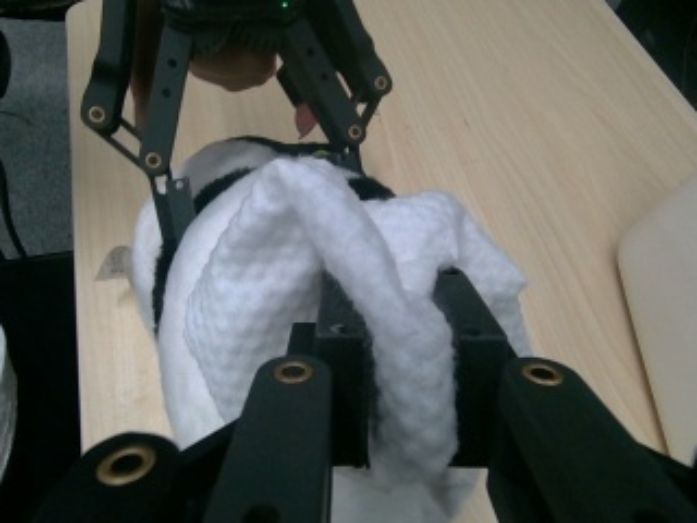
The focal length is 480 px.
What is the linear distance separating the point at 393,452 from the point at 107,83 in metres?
0.148

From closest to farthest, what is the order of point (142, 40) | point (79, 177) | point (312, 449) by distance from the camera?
point (312, 449), point (142, 40), point (79, 177)

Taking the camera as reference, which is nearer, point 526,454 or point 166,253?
point 526,454

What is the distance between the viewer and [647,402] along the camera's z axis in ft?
1.104

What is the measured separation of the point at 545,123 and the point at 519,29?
14.3 centimetres

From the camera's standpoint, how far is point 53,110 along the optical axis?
1215mm

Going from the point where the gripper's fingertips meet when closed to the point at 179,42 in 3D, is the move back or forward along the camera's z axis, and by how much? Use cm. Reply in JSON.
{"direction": "forward", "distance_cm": 4.8}

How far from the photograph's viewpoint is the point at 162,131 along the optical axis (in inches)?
6.40

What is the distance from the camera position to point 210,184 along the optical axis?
7.81 inches

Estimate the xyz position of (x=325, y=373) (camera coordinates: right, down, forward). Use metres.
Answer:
(-0.003, 0.016, 0.070)

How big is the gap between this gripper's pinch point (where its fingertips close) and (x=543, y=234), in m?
0.325

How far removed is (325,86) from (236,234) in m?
0.111

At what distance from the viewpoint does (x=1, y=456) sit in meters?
0.329

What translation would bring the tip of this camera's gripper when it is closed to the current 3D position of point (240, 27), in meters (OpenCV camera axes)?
(-0.047, -0.092, 0.059)

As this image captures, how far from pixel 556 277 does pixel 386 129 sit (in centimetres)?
19.4

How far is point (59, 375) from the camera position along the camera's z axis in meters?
0.392

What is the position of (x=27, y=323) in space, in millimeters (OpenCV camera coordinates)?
(-281, 54, 407)

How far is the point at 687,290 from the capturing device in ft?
1.001

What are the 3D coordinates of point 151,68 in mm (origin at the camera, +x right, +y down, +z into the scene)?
(-73, -71, 173)

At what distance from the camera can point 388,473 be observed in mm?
82

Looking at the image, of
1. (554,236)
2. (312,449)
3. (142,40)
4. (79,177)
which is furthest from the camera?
(554,236)

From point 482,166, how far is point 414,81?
4.54 inches

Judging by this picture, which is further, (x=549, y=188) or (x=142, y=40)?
(x=549, y=188)

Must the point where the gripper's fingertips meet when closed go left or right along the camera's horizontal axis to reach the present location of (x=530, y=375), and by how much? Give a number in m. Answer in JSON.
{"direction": "right", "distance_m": 0.020}

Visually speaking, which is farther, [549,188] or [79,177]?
[549,188]

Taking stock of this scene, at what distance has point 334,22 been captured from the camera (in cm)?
17.8

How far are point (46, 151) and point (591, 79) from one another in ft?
3.929
